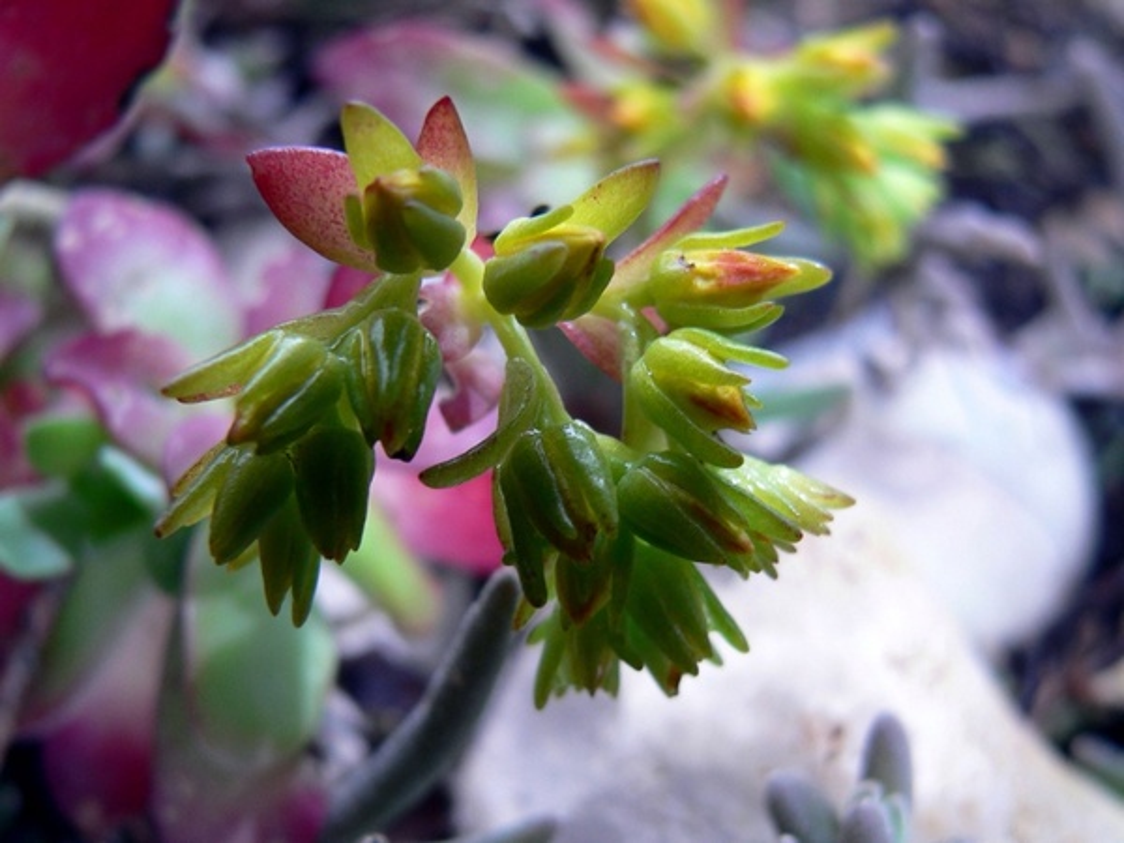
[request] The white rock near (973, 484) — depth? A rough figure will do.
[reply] Around 22 cm.
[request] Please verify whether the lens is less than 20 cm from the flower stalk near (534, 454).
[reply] Yep.
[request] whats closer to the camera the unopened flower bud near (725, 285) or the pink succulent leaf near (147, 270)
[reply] Should be the unopened flower bud.
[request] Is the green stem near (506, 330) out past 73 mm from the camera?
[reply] Yep.
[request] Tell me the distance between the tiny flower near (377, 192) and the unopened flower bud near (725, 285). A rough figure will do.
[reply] It comes to 2 cm.
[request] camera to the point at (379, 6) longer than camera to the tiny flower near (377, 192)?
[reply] Yep.
